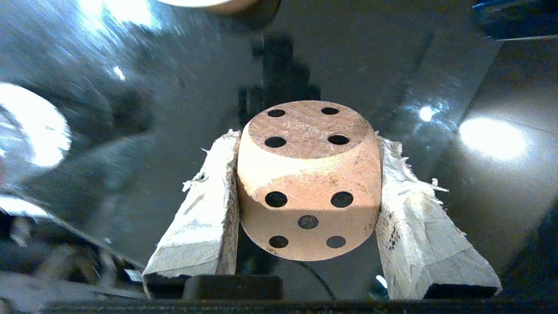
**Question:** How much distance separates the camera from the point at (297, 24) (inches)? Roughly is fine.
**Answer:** Roughly 9in from the viewpoint.

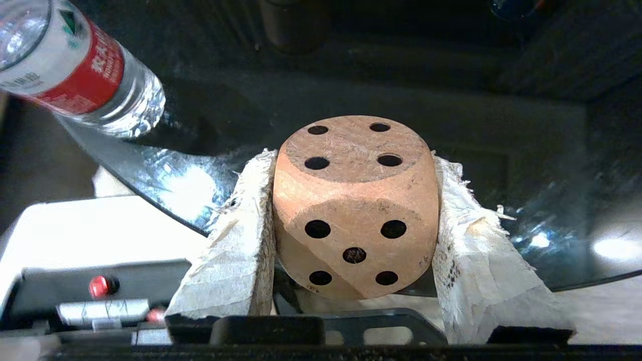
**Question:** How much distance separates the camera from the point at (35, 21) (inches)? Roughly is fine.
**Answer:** Roughly 6in from the viewpoint.

